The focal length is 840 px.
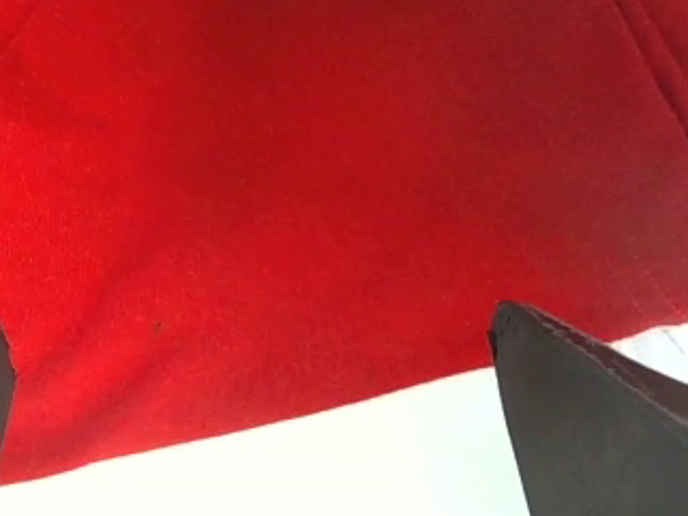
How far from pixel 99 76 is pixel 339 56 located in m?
0.064

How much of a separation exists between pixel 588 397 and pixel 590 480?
0.035ft

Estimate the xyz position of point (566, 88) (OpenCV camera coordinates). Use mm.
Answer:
(45, -35, 175)

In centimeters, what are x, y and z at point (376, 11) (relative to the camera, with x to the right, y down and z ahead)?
(0.7, -5.3, 17.9)

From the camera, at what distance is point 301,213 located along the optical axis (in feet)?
0.700

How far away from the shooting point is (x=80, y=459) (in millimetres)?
293

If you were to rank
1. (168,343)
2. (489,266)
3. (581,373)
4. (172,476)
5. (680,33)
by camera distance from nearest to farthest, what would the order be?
(581,373) → (680,33) → (489,266) → (168,343) → (172,476)

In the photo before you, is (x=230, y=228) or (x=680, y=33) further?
(x=230, y=228)

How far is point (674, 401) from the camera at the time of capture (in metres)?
0.101

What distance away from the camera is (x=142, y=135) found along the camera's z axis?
21.4 cm

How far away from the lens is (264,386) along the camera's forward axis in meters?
0.248

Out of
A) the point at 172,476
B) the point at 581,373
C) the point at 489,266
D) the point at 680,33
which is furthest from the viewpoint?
the point at 172,476

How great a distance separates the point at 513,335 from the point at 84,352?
0.553ft

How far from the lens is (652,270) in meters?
0.192

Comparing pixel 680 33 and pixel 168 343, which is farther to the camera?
pixel 168 343

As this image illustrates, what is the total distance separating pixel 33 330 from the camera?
26.9 centimetres

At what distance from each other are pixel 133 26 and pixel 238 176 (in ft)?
0.150

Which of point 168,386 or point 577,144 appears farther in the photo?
point 168,386

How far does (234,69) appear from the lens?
0.197 metres

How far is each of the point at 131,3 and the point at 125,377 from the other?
0.117m

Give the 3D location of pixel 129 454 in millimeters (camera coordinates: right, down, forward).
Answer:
(-74, 68, 284)

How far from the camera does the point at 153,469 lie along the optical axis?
0.305 metres
